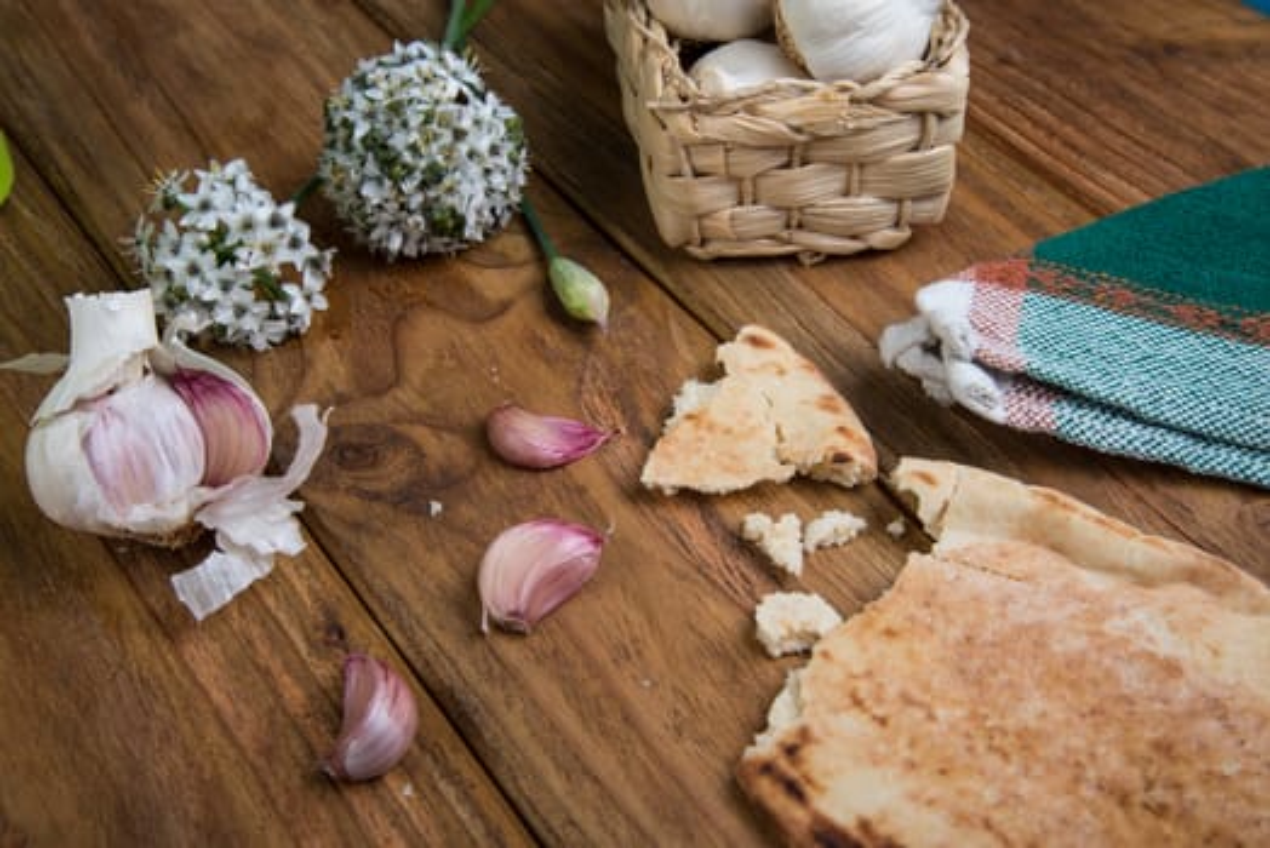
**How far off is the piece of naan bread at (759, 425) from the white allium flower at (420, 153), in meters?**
Approx. 0.120 meters

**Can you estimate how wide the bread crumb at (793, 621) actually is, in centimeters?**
Approx. 2.0 centimeters

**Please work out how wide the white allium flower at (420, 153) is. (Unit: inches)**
Approx. 2.1 inches

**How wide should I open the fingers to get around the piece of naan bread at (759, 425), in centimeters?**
Approx. 5.1 centimeters

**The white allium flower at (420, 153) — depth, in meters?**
Approx. 0.598 meters

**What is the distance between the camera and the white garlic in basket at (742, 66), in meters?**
Approx. 0.604 meters

